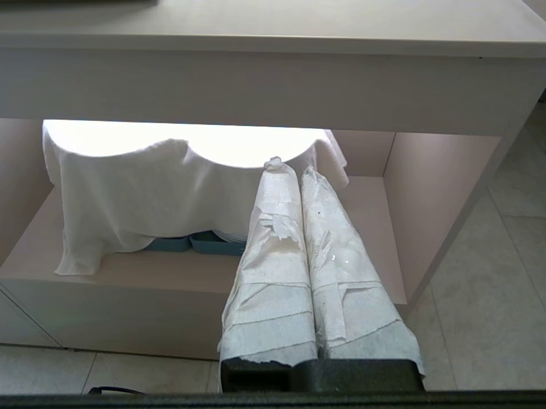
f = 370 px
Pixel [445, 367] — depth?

102.7 cm

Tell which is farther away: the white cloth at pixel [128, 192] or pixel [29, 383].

pixel [29, 383]

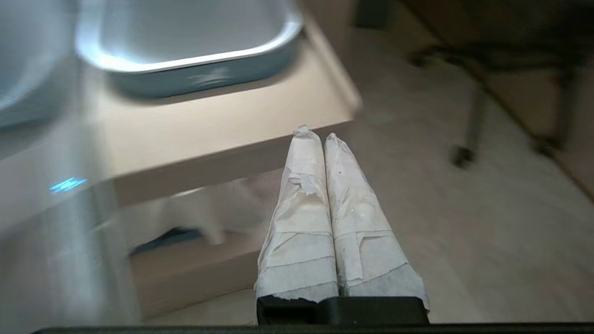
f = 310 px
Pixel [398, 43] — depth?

199.6 cm

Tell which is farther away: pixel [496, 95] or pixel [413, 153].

pixel [496, 95]

